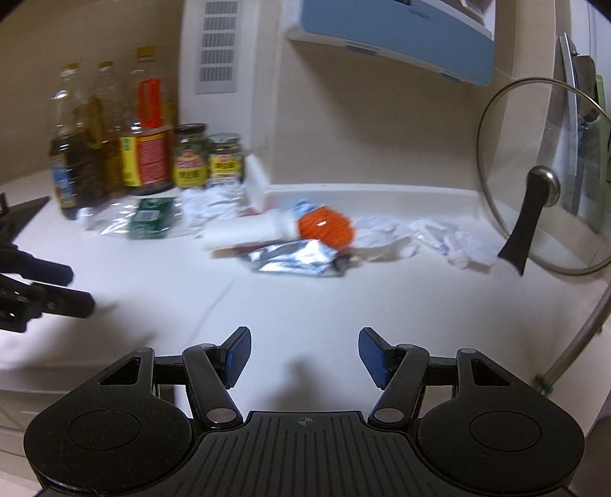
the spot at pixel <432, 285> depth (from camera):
32.6 cm
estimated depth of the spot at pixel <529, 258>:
40.9 cm
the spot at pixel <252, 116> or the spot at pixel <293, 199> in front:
the spot at pixel <293, 199>
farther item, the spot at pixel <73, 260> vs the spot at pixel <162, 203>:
the spot at pixel <162, 203>
